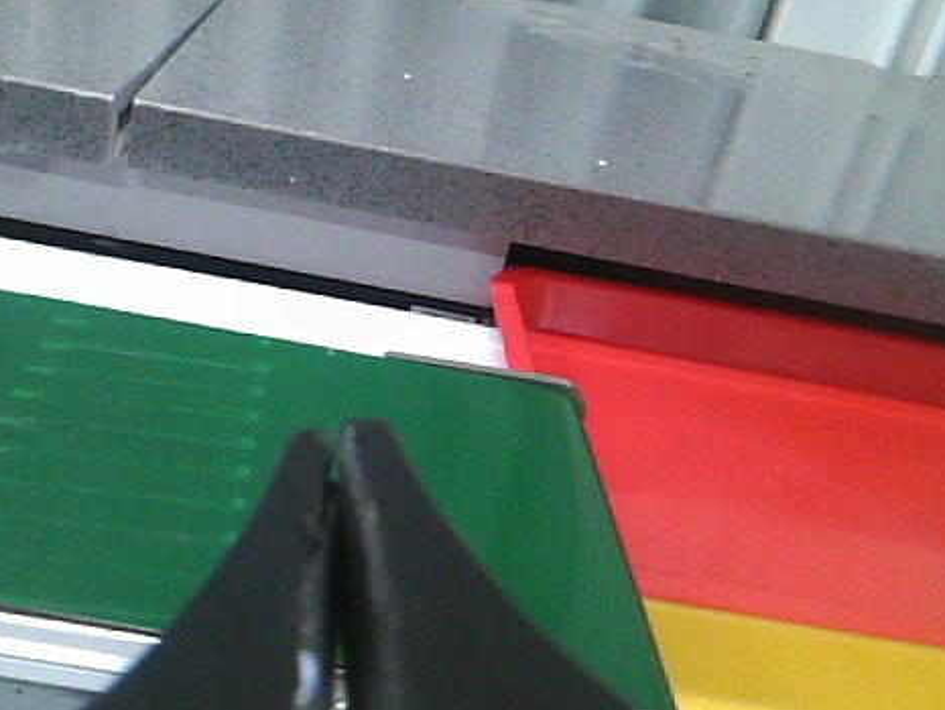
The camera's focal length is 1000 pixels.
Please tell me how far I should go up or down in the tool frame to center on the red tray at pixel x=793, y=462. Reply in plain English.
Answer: The up/down move of the end effector in its own frame that lines it up with the red tray at pixel x=793, y=462 is 20.8 centimetres down.
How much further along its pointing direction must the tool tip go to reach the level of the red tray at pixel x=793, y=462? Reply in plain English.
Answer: The approach-axis offset between the TCP and the red tray at pixel x=793, y=462 is 32.6 centimetres.
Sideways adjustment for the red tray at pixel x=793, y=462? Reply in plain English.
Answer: Relative to the jaws, the side-to-side position of the red tray at pixel x=793, y=462 is 21.9 centimetres to the right.
